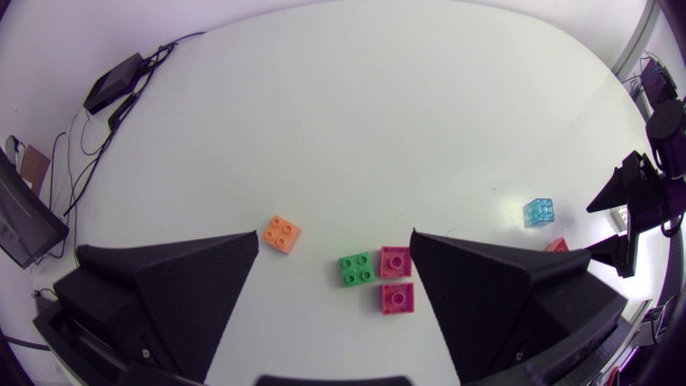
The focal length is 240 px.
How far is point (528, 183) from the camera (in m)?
0.257
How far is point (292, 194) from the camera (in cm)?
29.0
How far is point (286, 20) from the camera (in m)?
0.465
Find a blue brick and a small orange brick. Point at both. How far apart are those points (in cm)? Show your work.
Blue brick: pixel (534, 210), depth ≈ 22.9 cm
Small orange brick: pixel (282, 232), depth ≈ 25.2 cm
Gap in the image plane ≈ 31.2 cm
Depth gap = 25.2 − 22.9 = 2.3 cm
Distance = √(gap in the image plane² + depth gap²) = √(31.2² + 2.3²) = 31.3 cm
